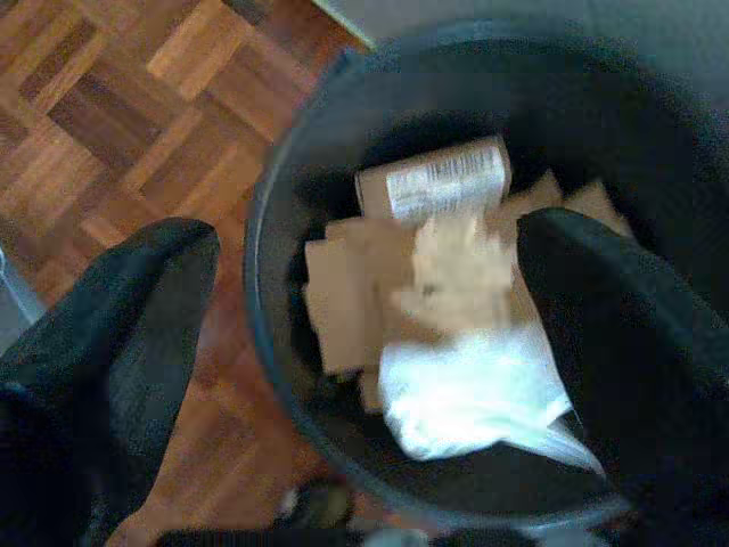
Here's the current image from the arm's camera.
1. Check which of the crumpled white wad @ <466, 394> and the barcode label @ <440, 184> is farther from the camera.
Between the barcode label @ <440, 184> and the crumpled white wad @ <466, 394>, the one that lies farther from the camera is the barcode label.
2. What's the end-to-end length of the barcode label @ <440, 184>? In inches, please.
Tip to tip, the barcode label @ <440, 184> measures about 4 in.
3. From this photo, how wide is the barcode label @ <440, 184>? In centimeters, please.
Edge to edge, the barcode label @ <440, 184> spans 4 cm.
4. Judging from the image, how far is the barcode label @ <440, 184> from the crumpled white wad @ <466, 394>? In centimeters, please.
distance from the barcode label @ <440, 184> to the crumpled white wad @ <466, 394> is roughly 16 cm
